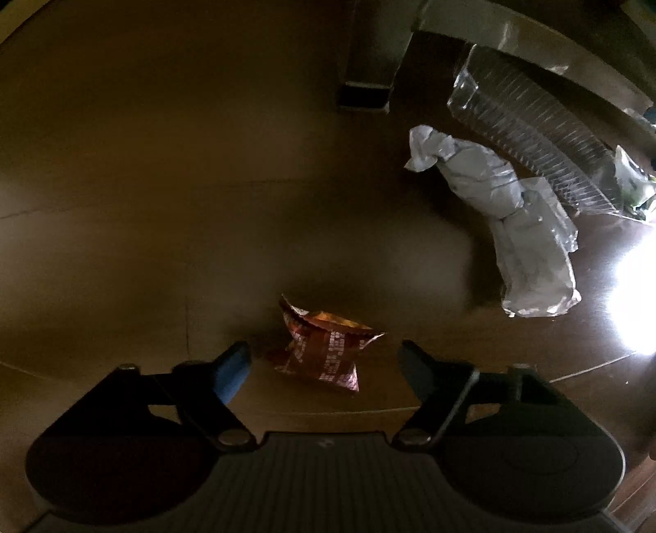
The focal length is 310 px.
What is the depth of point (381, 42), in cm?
12.6
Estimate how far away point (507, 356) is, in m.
0.183
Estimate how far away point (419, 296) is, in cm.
17.8
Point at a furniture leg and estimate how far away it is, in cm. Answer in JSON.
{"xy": [369, 61], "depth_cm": 14.2}
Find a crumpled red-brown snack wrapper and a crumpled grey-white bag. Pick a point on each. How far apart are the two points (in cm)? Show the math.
Crumpled red-brown snack wrapper: pixel (324, 348), depth ~ 16.7 cm
Crumpled grey-white bag: pixel (512, 213), depth ~ 15.3 cm
Offset across the image ~ 13.4 cm
Depth offset = 16.7 - 15.3 = 1.4 cm
Total distance = sqrt(offset across the image**2 + depth offset**2) = sqrt(13.4**2 + 1.4**2) = 13.5 cm
